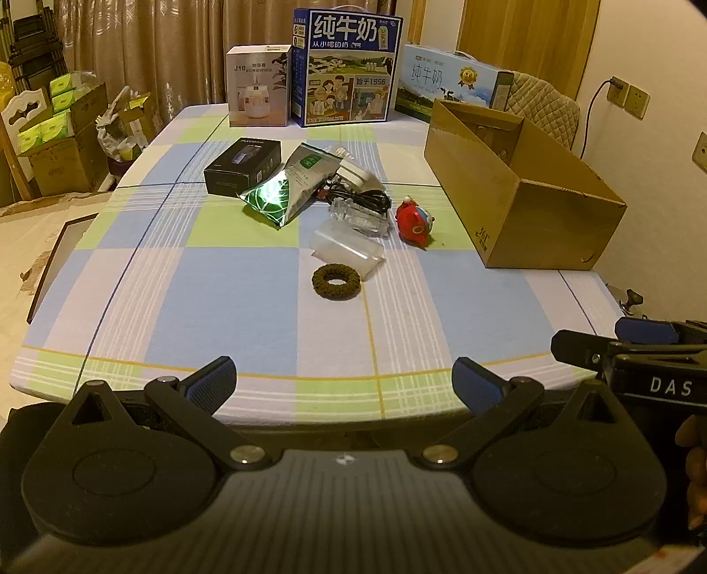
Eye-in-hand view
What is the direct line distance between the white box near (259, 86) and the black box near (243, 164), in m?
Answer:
0.283 meters
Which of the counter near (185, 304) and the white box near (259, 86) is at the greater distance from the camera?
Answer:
The white box
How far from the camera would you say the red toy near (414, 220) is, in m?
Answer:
0.395 meters
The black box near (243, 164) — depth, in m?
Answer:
0.458 meters
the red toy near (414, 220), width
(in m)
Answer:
0.049 meters
